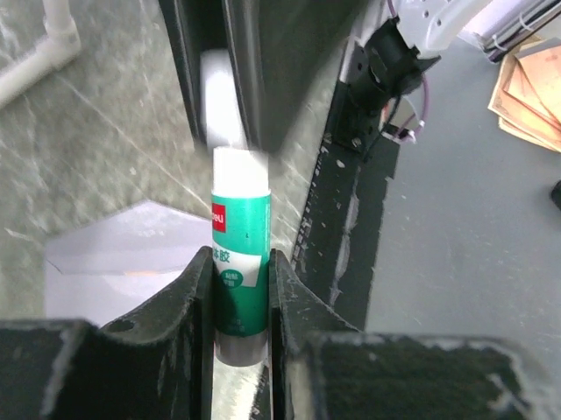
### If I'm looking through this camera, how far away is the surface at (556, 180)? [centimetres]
It's 72.1cm away.

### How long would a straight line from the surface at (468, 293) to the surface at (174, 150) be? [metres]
Just about 0.470m.

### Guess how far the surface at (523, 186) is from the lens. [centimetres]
It's about 68.5cm away.

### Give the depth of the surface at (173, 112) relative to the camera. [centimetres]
Looks like 50.0cm.

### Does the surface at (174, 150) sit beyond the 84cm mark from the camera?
no

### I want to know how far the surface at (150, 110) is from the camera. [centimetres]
Looks like 48.9cm.

